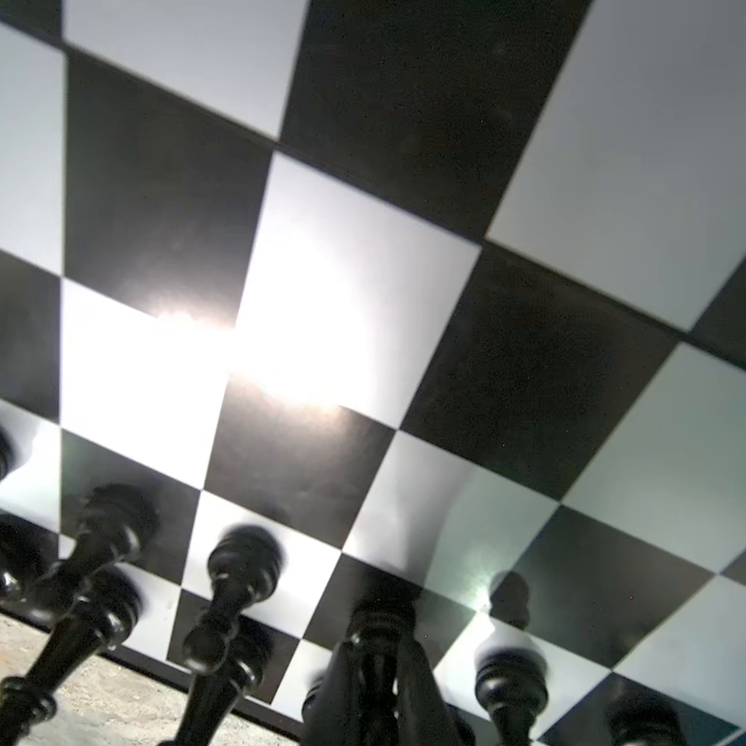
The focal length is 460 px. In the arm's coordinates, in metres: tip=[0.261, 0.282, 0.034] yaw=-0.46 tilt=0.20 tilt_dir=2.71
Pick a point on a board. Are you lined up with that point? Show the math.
Board: at (163, 178)
Where the gripper would land: (378, 625)
Gap right in the picture ~ -0.033 m
Gap up in the picture ~ 0.084 m
Picture right, in the arm's axes = (cos(yaw), sin(yaw)) = (cos(-0.46), sin(-0.46)) = (0.896, -0.444)
Picture up, in the arm's axes = (-sin(yaw), cos(yaw)) = (0.444, 0.896)
Move = gap right * picture right + gap up * picture up = -0.033 * (0.896, -0.444) + 0.084 * (0.444, 0.896) = (0.008, 0.090) m
Goal = tip + move = (0.261, 0.282) + (0.008, 0.090) = (0.269, 0.372) m
Length of the move = sqrt(0.008**2 + 0.090**2) = 0.090 m
Lined up (within 0.02 m)? 0.090 >= 0.02, so no
